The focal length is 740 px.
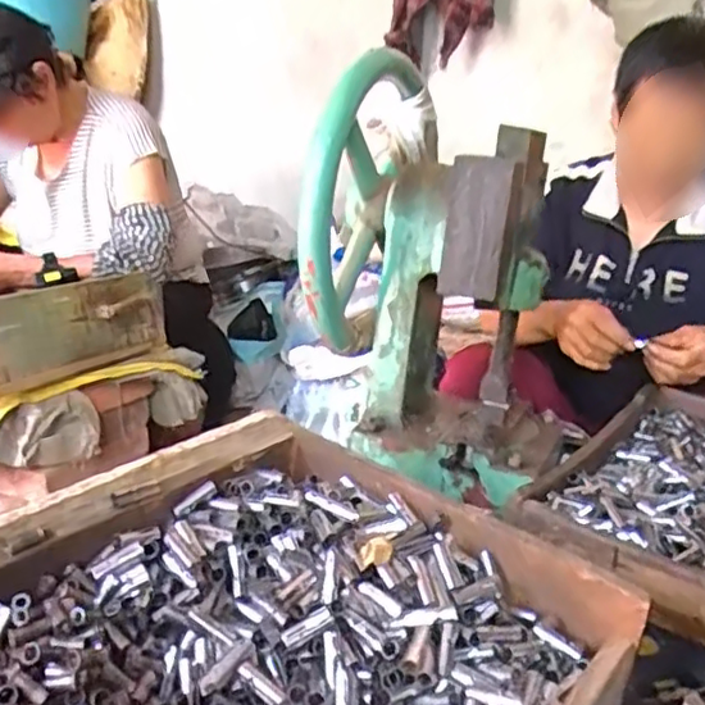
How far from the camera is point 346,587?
54.5 centimetres

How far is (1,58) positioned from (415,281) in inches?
33.79

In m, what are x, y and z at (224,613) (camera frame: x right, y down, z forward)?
(-0.096, 0.197, 0.561)

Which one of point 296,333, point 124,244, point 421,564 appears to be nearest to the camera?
point 421,564

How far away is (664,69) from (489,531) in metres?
0.801

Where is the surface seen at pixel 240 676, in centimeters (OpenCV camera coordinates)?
(-7.6, 22.0, 50.4)

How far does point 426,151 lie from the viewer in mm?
975

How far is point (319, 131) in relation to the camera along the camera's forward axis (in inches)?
28.79

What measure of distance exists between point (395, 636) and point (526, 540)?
0.140 m

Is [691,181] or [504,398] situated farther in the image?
[691,181]

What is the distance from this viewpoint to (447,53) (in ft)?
6.594

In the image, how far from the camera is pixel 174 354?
123.7 cm

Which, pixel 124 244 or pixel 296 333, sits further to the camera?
pixel 296 333

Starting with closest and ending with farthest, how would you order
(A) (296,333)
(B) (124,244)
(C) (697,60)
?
(C) (697,60), (B) (124,244), (A) (296,333)

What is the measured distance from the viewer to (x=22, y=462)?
102.8 cm

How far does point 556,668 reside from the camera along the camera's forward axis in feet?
1.754

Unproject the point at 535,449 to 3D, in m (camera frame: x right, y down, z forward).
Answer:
(0.214, 0.113, 0.869)

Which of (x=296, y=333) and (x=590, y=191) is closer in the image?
(x=590, y=191)

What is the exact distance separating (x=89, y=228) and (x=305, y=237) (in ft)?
3.467

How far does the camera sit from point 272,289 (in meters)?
2.219

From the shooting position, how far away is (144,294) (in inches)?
44.12

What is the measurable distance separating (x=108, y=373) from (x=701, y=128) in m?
0.955

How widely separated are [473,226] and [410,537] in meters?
0.323
